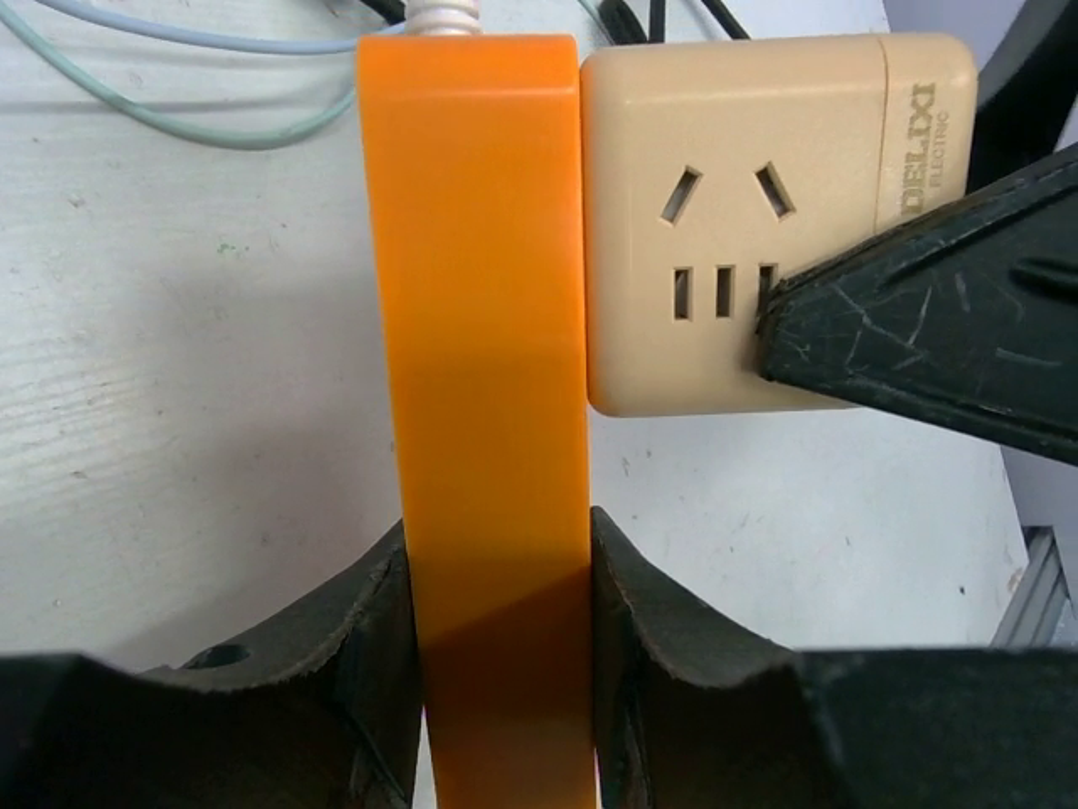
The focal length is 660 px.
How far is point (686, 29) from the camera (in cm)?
33.6
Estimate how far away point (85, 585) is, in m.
0.143
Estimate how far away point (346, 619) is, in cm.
8.6
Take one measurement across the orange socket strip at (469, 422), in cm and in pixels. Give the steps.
Actual span ≈ 3.0 cm
Opposite edges: (395, 425), (586, 419)
Span in the image = √((586 − 395)² + (425 − 419)²) = 191 px
